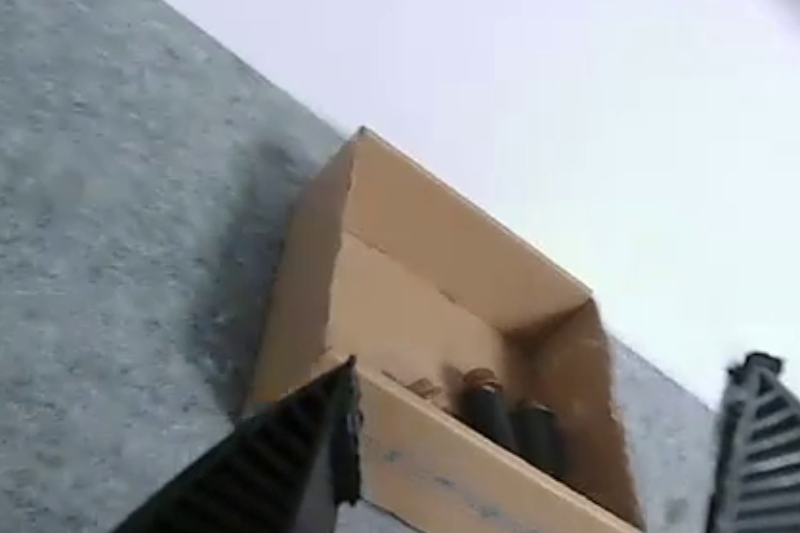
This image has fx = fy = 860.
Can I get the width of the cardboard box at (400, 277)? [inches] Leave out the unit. 6.9
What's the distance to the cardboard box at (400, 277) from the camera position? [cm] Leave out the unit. 42.1
